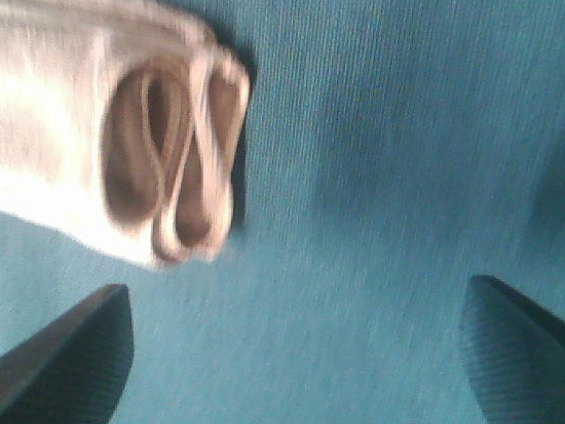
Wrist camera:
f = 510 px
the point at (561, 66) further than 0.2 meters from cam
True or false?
false
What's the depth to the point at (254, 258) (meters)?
0.20 meters
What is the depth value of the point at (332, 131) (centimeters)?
17 centimeters
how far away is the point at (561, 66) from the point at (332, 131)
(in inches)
3 inches
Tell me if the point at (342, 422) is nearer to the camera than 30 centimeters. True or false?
true
